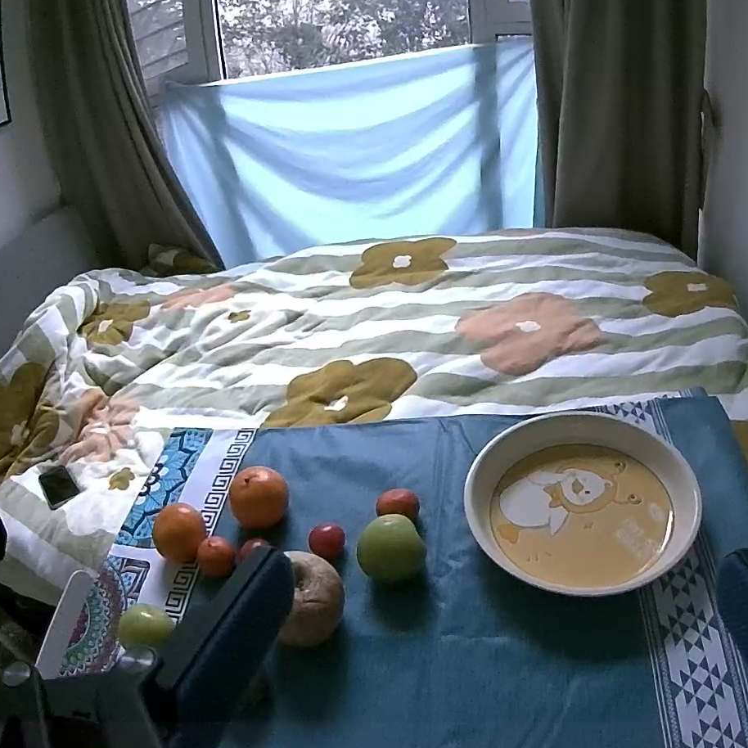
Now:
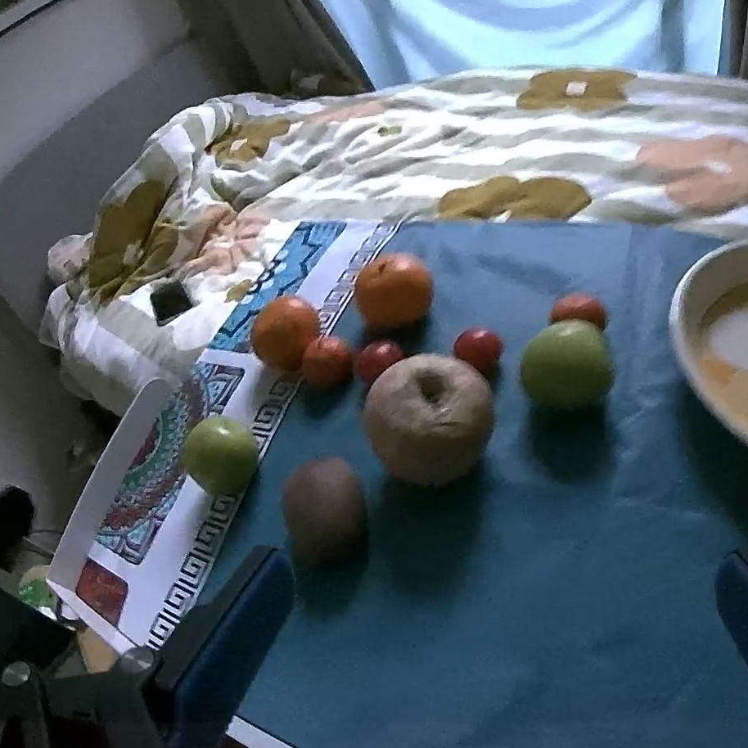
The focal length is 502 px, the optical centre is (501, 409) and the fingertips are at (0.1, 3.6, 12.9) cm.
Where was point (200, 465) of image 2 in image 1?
[134, 642]
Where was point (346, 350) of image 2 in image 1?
[229, 548]
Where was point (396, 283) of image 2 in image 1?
[260, 494]
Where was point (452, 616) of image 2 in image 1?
[340, 734]
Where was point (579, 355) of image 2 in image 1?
[399, 540]
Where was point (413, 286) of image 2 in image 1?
[273, 496]
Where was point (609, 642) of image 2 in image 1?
[454, 736]
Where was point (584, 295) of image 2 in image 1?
[401, 489]
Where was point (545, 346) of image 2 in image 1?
[373, 536]
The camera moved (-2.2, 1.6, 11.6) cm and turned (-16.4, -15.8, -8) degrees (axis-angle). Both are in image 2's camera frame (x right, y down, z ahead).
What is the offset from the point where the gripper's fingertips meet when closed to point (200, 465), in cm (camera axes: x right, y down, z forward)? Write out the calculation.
Match in image 1: (134, 642)
Lens distortion: too large to triangulate
Depth by eye ≈ 27.8 cm
Right of the camera ≈ -19.3 cm
Down from the camera ≈ 3.5 cm
Offset = (right, down, depth) - fingertips = (-19.3, 3.5, 27.8) - (0.1, 3.6, 12.9) = (-19.4, -0.1, 14.9) cm
Is that point where the fingertips would close? no
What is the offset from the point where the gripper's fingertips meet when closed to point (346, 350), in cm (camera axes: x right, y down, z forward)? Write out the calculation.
Match in image 1: (229, 548)
Lens distortion: too large to triangulate
Depth by eye ≈ 33.8 cm
Right of the camera ≈ -10.8 cm
Down from the camera ≈ -4.1 cm
Offset = (right, down, depth) - fingertips = (-10.8, -4.1, 33.8) - (0.1, 3.6, 12.9) = (-10.9, -7.7, 20.9) cm
Is that point where the fingertips would close? no
